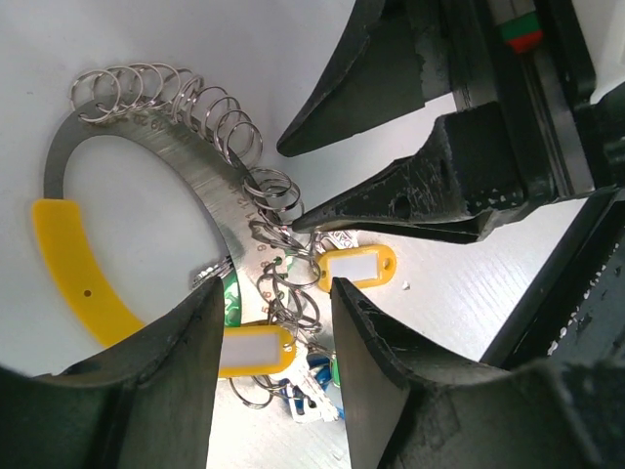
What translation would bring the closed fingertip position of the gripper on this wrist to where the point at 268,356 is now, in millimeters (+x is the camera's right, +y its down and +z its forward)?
(-7, 35, 35)

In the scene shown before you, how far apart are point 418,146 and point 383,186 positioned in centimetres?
11.8

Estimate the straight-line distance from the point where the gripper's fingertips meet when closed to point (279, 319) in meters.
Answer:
0.06

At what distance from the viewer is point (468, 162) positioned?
0.09 meters

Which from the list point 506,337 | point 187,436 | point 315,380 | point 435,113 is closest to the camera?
point 187,436

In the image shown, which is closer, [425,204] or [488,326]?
[425,204]

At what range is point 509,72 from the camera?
0.308 ft

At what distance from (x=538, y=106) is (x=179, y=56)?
15.3cm

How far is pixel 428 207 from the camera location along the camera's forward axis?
119 millimetres

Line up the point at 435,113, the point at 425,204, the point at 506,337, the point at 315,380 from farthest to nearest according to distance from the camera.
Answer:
the point at 506,337
the point at 435,113
the point at 315,380
the point at 425,204

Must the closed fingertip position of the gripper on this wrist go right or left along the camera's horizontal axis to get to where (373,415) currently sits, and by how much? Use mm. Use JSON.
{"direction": "right", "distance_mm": 25}

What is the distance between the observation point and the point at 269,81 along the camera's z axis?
206mm

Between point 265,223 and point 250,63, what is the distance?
78 millimetres

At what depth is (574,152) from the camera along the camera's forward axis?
0.09 m

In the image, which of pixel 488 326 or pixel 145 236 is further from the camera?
pixel 488 326

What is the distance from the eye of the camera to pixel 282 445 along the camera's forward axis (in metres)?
0.20

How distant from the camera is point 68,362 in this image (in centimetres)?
16.2

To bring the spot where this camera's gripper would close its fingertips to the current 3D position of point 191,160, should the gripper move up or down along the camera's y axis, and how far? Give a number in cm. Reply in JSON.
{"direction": "up", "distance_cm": 5.2}

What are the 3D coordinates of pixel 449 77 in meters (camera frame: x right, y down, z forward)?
(0.051, -0.059, 0.162)

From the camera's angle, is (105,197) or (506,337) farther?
(506,337)

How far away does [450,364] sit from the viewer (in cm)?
7.5

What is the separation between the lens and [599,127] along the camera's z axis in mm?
93

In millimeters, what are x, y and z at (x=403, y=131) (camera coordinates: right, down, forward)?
(51, -58, 241)

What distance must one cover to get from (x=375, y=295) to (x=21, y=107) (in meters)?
0.18

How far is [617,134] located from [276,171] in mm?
138

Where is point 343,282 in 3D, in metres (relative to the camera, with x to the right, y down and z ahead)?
(0.010, 0.016, 0.137)

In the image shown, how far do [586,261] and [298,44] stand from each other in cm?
25.6
